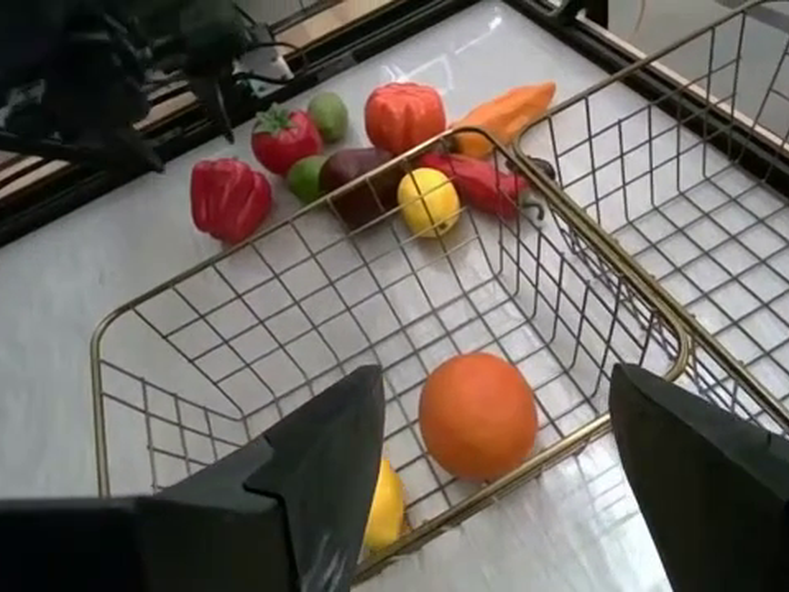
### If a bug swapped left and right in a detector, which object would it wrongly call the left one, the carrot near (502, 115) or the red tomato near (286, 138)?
The carrot

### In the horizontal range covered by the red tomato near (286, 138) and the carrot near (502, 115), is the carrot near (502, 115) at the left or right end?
Right

